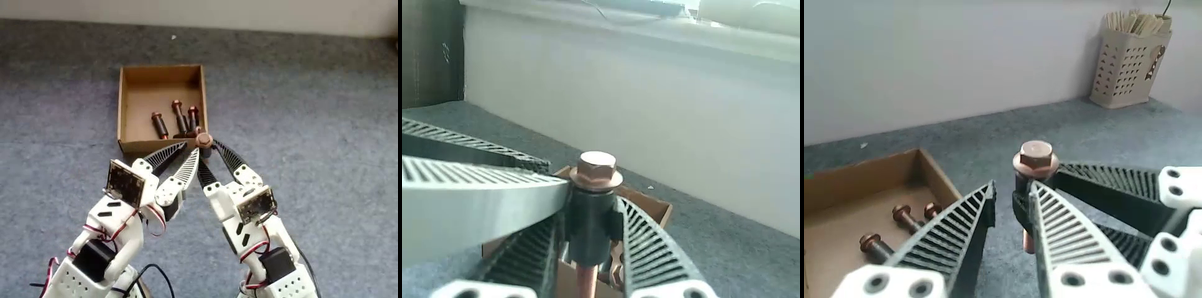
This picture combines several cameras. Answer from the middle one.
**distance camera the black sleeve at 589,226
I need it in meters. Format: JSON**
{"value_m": 0.113}

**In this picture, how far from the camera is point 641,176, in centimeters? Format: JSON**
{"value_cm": 51.7}

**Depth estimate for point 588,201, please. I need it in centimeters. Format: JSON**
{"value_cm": 10.9}

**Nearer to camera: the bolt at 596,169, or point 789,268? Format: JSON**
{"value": "bolt at 596,169"}

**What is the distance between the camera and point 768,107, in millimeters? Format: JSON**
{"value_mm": 384}

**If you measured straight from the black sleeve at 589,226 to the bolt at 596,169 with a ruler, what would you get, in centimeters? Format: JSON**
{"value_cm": 2.5}

